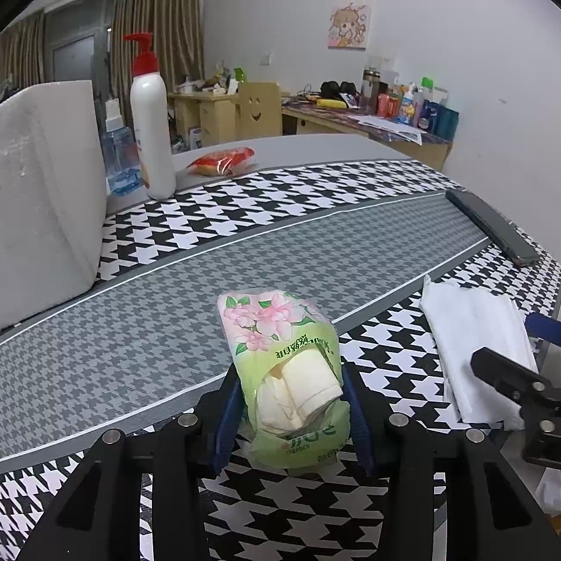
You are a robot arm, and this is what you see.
Starting from the middle of the photo, should the arm slide right or left to touch the blue bottle at (121, 156)?
Answer:
left
In a swap of the blue bottle at (121, 156) and the red snack packet at (226, 162), is the blue bottle at (121, 156)'s trip across the image toward the left or right?
Answer:
right
